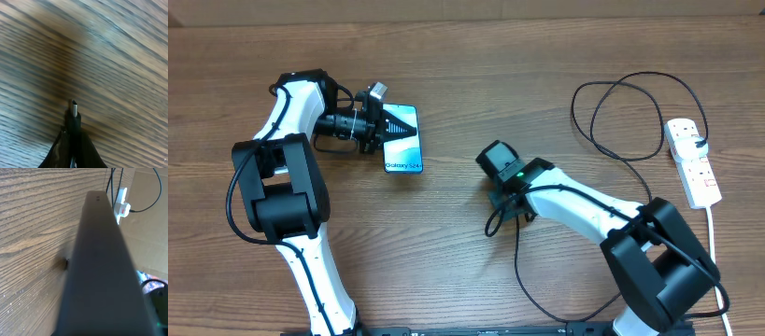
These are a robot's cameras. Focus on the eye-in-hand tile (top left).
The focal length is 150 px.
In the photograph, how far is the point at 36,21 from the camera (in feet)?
0.260

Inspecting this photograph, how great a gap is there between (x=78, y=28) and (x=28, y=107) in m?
0.054

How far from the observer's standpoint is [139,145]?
11.0cm

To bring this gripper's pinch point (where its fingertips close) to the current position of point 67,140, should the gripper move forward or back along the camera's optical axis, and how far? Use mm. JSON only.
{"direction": "back", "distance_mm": 19}

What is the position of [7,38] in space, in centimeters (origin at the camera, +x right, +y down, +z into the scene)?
(-4.1, -2.5, 7.9)

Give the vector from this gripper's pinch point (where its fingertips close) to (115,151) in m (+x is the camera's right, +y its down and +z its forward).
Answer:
(0.026, 0.013, 0.012)

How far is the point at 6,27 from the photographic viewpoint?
0.254 feet

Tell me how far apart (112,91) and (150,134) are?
45mm

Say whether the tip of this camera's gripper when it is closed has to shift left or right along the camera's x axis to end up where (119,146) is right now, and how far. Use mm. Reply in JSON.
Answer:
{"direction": "right", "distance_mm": 29}

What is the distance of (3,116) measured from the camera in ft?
0.290

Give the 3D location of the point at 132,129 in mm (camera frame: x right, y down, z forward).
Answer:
(33, 32, 105)

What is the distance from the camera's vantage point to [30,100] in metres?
0.089

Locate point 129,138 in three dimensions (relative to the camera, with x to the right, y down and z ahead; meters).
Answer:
(0.031, 0.038, 0.107)

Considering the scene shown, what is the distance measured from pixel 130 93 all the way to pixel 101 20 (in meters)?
0.048

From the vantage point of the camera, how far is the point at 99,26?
85mm

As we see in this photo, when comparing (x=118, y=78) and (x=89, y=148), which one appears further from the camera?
(x=118, y=78)

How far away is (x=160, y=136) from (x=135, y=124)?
24 millimetres

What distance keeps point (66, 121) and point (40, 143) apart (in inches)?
0.87

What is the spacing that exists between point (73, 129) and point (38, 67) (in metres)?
0.042

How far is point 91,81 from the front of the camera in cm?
9.2

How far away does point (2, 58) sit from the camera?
0.081 metres

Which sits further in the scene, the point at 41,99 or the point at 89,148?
the point at 41,99

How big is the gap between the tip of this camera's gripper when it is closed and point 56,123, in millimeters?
17

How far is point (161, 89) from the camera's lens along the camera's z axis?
0.334 feet
